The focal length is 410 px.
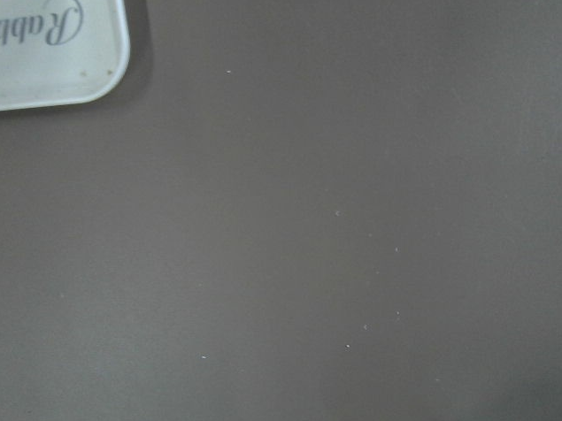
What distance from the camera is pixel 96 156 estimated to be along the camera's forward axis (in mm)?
271

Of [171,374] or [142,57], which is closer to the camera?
[142,57]

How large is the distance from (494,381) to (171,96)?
0.30 m

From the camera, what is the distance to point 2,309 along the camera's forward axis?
0.31 meters

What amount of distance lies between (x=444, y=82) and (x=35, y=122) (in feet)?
0.84

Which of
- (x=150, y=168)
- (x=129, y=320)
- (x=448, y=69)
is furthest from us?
(x=129, y=320)

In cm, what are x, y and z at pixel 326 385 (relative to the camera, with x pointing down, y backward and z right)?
(13.2, -31.0, 3.4)

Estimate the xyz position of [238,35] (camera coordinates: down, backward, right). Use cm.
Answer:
(-10.3, -24.3, -2.5)

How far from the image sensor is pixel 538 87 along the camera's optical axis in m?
0.24

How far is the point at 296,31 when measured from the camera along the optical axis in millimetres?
240

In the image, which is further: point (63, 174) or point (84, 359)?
point (84, 359)

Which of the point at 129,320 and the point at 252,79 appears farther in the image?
the point at 129,320

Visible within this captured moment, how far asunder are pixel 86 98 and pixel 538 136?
10.70 inches

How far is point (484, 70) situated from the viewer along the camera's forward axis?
0.780 feet

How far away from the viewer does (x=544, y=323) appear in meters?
0.28

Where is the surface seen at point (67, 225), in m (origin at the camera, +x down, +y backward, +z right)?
(0.011, -0.288, -0.149)

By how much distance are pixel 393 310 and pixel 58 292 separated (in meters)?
0.24

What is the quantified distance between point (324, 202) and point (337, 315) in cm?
8.4

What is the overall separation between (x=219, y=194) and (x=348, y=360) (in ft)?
0.51

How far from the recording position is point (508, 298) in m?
0.28

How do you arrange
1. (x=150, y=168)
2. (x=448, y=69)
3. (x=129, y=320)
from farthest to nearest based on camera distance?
1. (x=129, y=320)
2. (x=150, y=168)
3. (x=448, y=69)

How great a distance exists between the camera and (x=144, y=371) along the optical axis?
0.32 metres

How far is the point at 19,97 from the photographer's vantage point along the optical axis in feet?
0.85
